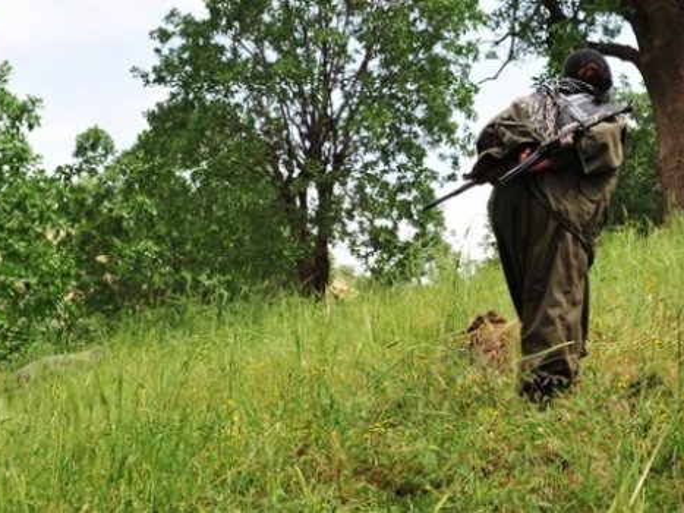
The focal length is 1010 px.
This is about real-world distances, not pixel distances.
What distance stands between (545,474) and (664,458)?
0.60 m

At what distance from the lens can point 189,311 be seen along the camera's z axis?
7.89m

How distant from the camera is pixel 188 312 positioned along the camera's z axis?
7.97m

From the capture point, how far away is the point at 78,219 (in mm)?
19917

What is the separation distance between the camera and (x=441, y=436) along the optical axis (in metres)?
5.14

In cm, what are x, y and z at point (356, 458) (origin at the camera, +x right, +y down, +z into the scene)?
(7, 102, 510)

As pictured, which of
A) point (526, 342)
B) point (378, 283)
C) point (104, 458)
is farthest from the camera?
point (378, 283)

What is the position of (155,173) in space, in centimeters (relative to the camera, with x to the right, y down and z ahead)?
(-390, -173, 2111)

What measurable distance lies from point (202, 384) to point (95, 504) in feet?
5.70

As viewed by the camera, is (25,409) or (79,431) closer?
(79,431)

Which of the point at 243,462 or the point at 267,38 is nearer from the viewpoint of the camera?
the point at 243,462

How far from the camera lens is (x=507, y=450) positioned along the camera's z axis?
16.7 feet

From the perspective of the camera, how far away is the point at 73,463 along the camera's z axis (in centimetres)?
467

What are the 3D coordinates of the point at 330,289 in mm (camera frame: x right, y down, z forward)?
(-102, 288, 8790)

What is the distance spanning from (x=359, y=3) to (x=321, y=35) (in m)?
1.65

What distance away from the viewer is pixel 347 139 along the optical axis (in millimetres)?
22109

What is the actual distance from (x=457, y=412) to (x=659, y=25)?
393 inches

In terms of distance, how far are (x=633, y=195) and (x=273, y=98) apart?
49.5 feet

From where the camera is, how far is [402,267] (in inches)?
778

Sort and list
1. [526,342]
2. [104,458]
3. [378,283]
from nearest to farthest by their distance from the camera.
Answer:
[104,458]
[526,342]
[378,283]

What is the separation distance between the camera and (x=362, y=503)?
470cm

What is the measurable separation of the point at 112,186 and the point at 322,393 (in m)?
15.5

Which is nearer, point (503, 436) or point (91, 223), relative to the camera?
point (503, 436)
